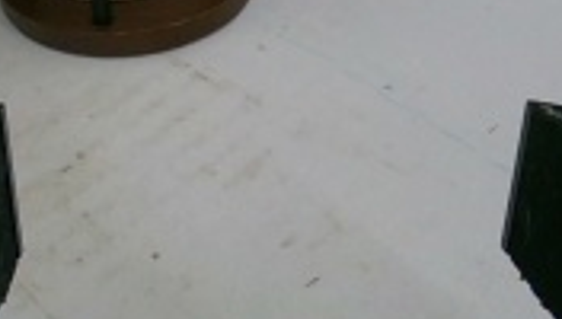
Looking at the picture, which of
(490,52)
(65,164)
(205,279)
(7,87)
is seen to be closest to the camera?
(205,279)

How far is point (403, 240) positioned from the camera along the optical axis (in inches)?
8.04

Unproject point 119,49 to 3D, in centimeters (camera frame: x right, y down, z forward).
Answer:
(-6.0, -4.1, 25.4)

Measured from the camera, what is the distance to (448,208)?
21.4cm

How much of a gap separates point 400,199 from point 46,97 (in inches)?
4.97

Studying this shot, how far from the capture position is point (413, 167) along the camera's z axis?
22.5 centimetres

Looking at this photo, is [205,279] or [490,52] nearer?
[205,279]

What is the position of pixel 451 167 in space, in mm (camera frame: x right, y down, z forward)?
(53, 3, 226)

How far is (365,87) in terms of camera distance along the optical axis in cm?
25.1

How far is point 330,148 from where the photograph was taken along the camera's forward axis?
22.9cm

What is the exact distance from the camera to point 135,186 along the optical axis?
8.37 inches

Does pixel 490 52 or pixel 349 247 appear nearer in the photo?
pixel 349 247

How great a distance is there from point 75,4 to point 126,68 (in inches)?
1.34

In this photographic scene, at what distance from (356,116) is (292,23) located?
0.186 ft

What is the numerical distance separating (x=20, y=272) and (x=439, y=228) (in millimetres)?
121

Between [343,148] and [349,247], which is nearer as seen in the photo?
[349,247]

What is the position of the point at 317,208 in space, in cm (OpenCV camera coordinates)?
(1.0, 1.5, 21.1)

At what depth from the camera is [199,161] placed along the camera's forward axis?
222 mm

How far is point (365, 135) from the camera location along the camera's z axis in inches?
9.21

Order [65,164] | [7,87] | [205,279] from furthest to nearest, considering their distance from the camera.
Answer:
1. [7,87]
2. [65,164]
3. [205,279]

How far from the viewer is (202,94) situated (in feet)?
0.802

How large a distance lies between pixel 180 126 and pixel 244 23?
2.46 inches
